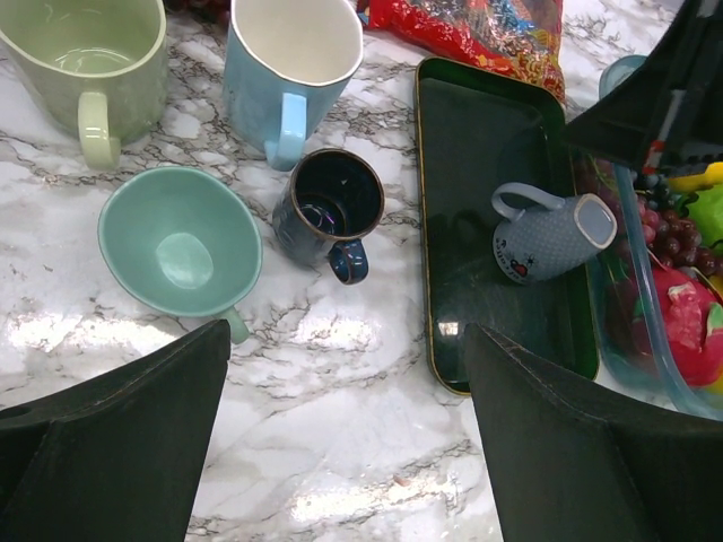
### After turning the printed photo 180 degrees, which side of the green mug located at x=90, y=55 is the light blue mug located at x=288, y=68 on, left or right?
left

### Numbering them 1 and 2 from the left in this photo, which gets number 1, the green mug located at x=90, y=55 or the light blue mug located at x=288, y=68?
the green mug

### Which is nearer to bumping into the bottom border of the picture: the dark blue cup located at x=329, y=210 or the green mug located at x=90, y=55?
the dark blue cup

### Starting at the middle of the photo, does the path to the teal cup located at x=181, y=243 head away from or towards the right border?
away from

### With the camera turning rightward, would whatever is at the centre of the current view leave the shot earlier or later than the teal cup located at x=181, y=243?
later

